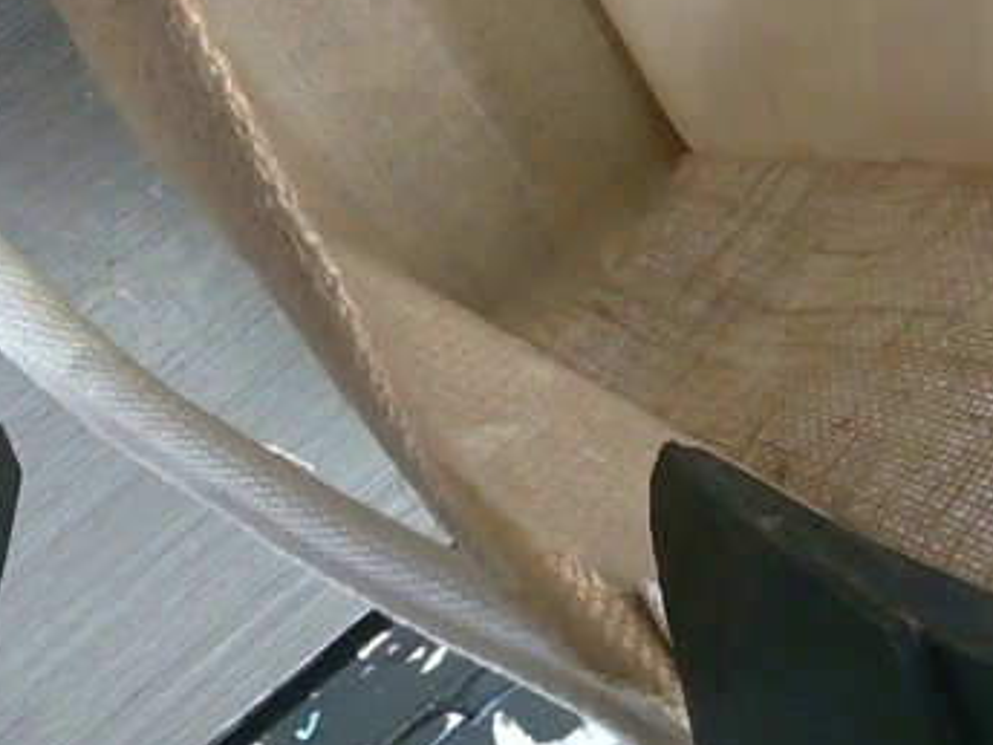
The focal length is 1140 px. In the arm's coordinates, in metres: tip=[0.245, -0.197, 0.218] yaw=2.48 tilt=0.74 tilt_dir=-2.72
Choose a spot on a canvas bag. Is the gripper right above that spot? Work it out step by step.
Canvas bag: at (913, 249)
Where the gripper would land: (62, 225)
Gap right in the picture: about 0.192 m
Gap up in the picture: about 0.004 m
Picture right, in the arm's axes = (cos(yaw), sin(yaw)) = (cos(2.48), sin(2.48)) = (-0.789, 0.614)
Picture up, in the arm's axes = (-sin(yaw), cos(yaw)) = (-0.614, -0.789)
Move = gap right * picture right + gap up * picture up = 0.192 * (-0.789, 0.614) + 0.004 * (-0.614, -0.789) = (-0.154, 0.115) m
Goal = tip + move = (0.245, -0.197) + (-0.154, 0.115) = (0.091, -0.082) m
Distance to move = sqrt((-0.154)^2 + 0.115^2) = 0.192 m
Lined up (within 0.02 m)? 0.192 >= 0.02, so no
